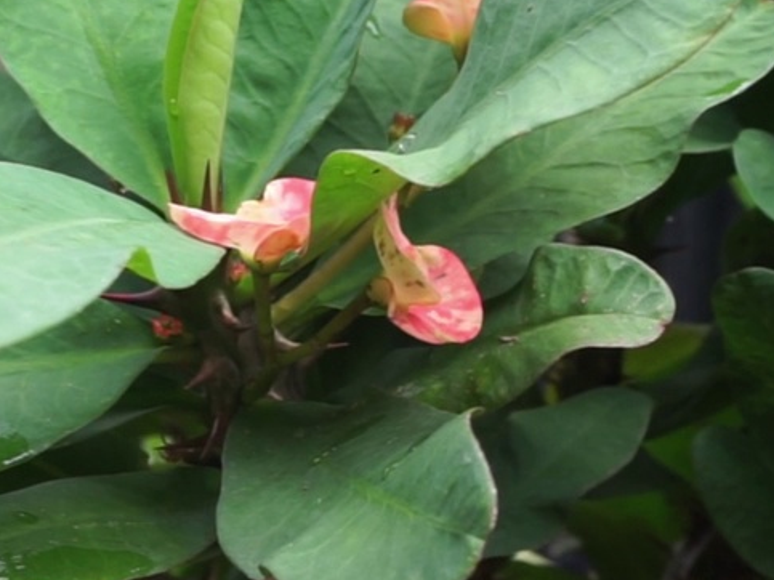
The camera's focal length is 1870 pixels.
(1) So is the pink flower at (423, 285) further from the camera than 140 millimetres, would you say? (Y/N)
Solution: Y
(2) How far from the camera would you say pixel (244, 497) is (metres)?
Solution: About 0.313 metres.
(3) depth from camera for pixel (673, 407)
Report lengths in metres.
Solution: Maybe 0.410 metres.
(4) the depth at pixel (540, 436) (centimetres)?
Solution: Depth: 36.9 centimetres.
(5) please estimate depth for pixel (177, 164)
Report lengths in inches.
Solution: About 13.3 inches from the camera.
